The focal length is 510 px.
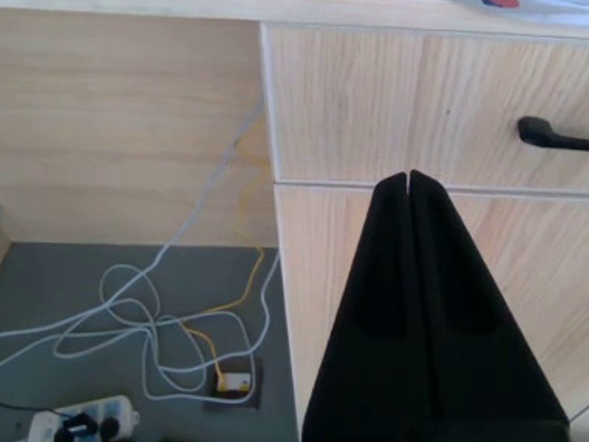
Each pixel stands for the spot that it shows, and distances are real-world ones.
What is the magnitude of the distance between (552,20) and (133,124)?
0.831m

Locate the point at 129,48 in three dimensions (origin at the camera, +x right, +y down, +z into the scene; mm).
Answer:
(-247, -265, 822)

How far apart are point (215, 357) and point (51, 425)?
0.997 feet

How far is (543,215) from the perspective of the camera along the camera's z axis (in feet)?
1.155

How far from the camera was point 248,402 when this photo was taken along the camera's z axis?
3.424ft

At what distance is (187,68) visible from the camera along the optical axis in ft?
2.763

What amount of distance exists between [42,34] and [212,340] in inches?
25.24

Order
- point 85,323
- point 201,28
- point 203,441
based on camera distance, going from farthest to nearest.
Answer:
point 85,323 → point 203,441 → point 201,28

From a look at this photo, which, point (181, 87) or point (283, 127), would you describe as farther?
point (181, 87)

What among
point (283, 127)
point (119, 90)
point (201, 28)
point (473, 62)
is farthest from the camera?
point (119, 90)

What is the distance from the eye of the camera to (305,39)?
0.880 ft

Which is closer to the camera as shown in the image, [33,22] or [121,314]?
[33,22]

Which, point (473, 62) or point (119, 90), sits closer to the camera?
point (473, 62)

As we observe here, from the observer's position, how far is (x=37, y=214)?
1.175m

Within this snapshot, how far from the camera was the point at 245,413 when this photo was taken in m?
1.034

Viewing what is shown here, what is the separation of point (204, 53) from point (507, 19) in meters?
0.643

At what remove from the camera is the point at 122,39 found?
31.92 inches

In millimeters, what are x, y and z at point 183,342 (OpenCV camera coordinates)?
(-221, 253, 1114)

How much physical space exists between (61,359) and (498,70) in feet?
3.551

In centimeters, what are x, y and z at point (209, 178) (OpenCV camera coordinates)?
(-15.9, -8.3, 104.3)

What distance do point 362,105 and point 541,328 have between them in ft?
1.139

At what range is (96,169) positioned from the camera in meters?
1.049

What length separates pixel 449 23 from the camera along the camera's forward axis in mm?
246
